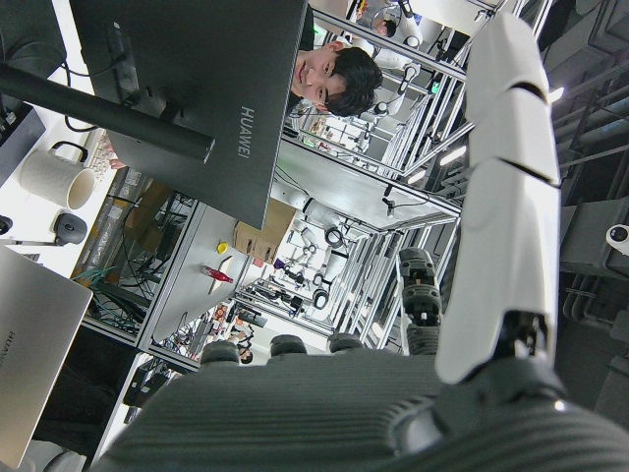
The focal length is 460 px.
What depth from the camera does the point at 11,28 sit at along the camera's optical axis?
2.086 feet

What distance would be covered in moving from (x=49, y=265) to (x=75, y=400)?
1.417m

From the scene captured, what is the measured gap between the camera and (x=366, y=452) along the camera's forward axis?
0.082m

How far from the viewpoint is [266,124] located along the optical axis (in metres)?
0.644

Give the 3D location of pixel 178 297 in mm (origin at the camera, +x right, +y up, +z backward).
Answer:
(-687, -291, -2282)

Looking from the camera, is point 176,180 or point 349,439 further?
point 176,180

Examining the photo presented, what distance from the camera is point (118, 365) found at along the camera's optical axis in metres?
2.141

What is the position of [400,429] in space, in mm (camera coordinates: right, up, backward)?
(16, -36, -86)

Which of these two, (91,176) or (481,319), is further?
(91,176)

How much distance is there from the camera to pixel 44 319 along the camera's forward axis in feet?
2.497

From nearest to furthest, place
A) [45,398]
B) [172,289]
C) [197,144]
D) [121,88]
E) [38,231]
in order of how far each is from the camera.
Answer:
[197,144] → [121,88] → [45,398] → [38,231] → [172,289]

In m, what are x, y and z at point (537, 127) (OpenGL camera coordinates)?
(0.049, 0.025, -0.101)

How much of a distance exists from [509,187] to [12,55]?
0.780m

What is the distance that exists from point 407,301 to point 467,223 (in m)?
0.102

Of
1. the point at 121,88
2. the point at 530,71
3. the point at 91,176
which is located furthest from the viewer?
the point at 91,176

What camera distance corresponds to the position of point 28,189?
809 millimetres

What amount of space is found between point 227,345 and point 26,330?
0.772 metres

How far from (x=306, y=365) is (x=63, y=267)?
1.116 m

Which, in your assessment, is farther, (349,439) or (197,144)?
(197,144)

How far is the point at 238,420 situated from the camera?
8.9 centimetres

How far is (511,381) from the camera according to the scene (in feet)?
0.262

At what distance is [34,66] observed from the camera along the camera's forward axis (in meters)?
0.712

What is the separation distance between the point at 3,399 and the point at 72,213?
0.406 m
